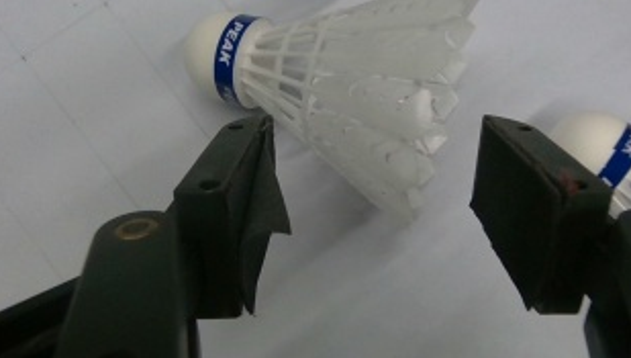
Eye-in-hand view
- Determine whether pixel column 213, row 293 is located at a distance greater than 0.11 m from the camera.
A: No
B: Yes
- A
- Estimate the camera's range to pixel column 605, row 295.
A: 0.247 m
B: 0.465 m
C: 0.070 m
D: 0.131 m
- C
- i need the depth for pixel column 186, row 332
A: 0.118 m
B: 0.065 m
- B
